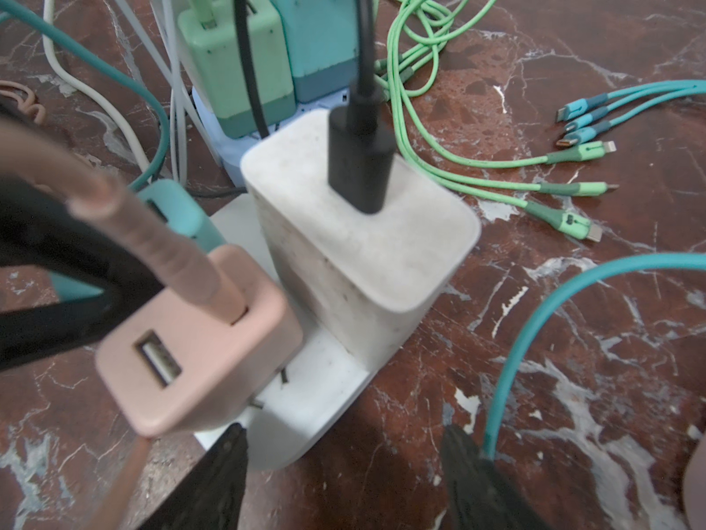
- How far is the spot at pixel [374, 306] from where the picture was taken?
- 2.4 inches.
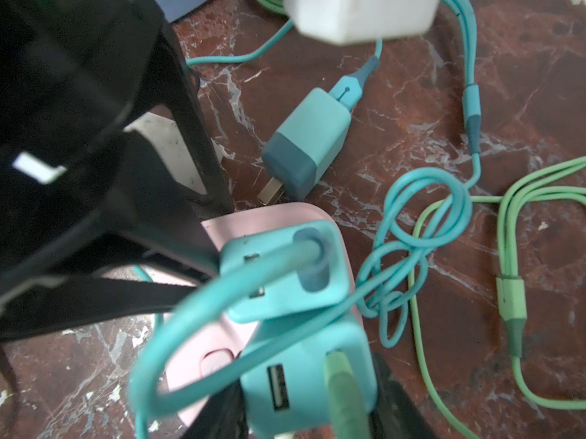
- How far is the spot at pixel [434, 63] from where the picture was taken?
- 6.6 inches.
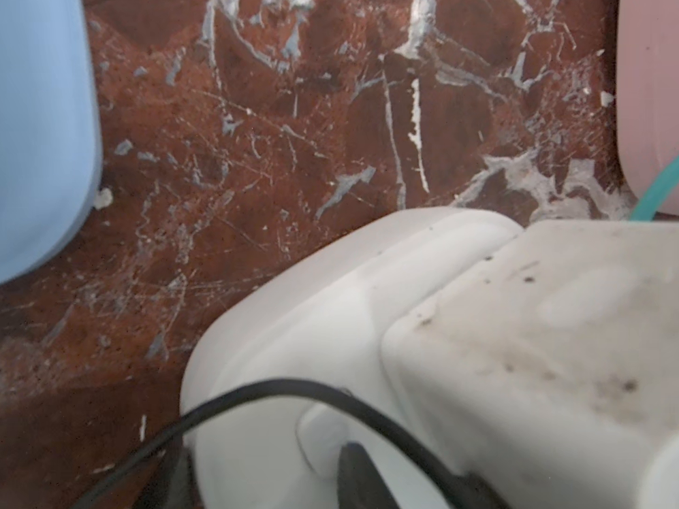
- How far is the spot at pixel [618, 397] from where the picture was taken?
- 2.4 inches.
